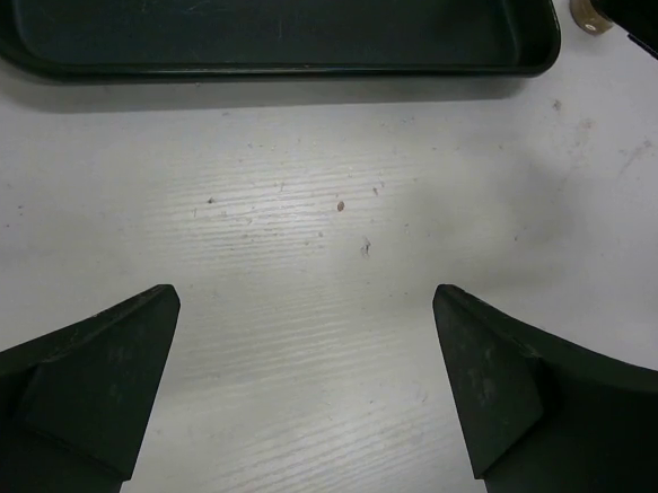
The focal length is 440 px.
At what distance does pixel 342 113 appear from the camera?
25.8 centimetres

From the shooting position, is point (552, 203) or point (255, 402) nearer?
point (255, 402)

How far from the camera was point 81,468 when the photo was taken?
9.1 cm

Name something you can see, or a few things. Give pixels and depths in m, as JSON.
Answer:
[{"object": "tray", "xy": [271, 70], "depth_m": 0.221}]

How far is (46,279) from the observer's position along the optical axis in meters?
0.19

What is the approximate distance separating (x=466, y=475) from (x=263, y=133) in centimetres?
22.0

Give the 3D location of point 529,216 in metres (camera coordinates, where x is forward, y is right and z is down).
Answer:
(0.298, 0.135, -0.021)

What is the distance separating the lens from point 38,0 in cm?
20.6

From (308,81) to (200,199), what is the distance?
95 mm

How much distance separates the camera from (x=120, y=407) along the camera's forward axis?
0.11 metres

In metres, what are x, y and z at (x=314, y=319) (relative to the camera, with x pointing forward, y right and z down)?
(0.229, -0.008, 0.038)

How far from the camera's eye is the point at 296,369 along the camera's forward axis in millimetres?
221

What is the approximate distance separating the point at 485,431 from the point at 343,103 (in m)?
0.20

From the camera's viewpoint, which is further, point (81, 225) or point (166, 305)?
point (81, 225)

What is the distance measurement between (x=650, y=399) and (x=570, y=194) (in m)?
0.30

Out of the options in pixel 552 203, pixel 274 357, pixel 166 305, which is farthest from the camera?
pixel 552 203

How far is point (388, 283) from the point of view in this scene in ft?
0.82

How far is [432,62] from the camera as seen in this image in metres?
0.29
